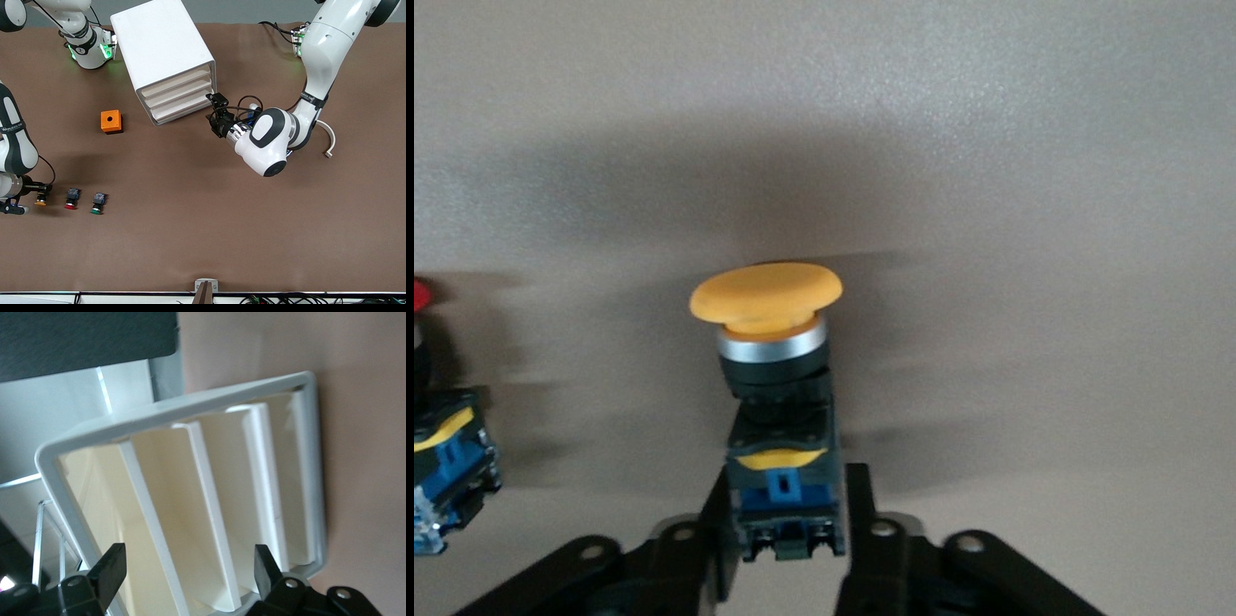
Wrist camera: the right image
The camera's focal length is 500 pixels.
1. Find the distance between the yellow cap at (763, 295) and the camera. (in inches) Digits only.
4.8
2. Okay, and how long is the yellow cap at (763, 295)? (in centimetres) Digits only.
4.0
